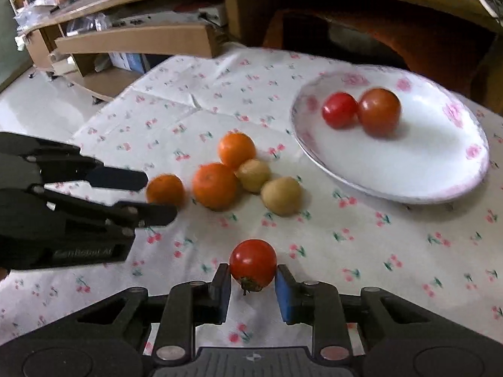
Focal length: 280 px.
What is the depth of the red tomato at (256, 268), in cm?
14.6
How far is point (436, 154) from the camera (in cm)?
21.5
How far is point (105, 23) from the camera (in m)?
0.48
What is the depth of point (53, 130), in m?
0.92
